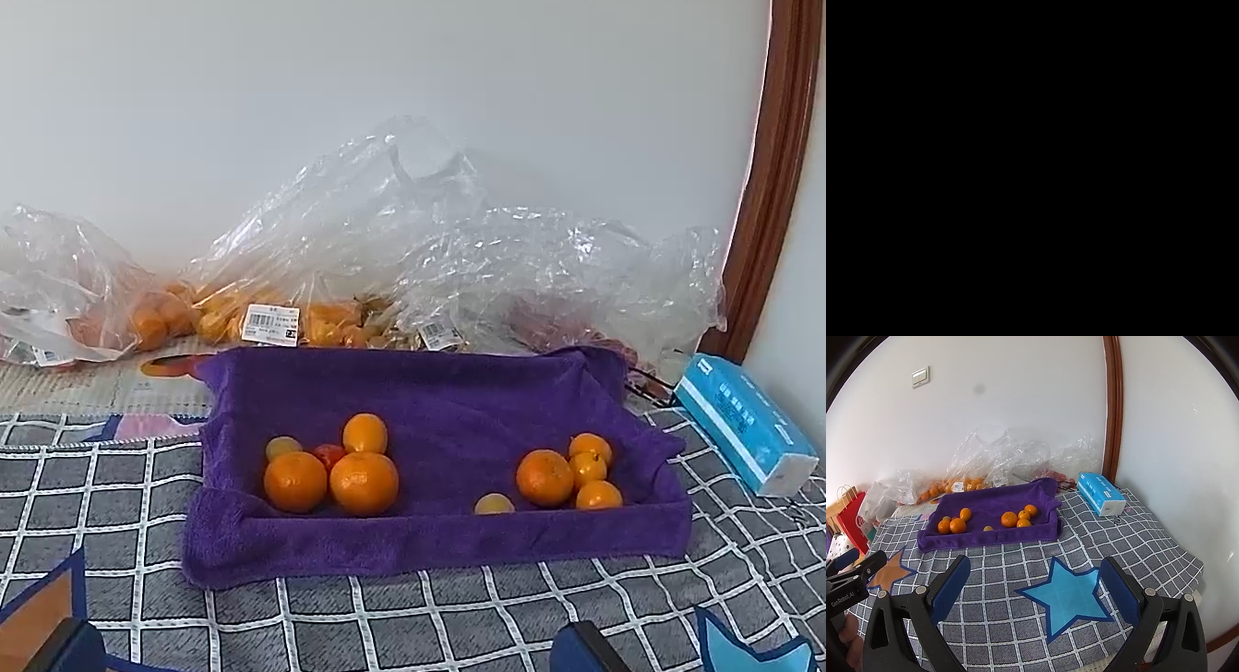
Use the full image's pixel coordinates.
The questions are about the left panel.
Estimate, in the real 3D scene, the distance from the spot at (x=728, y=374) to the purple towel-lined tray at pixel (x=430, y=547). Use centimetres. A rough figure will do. about 39cm
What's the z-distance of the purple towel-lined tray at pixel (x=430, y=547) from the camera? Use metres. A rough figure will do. about 0.31m
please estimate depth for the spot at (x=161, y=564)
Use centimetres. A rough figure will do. about 28cm
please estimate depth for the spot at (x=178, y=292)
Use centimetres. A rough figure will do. about 55cm
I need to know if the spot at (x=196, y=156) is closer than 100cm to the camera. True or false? true
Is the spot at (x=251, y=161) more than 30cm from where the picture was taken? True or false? true
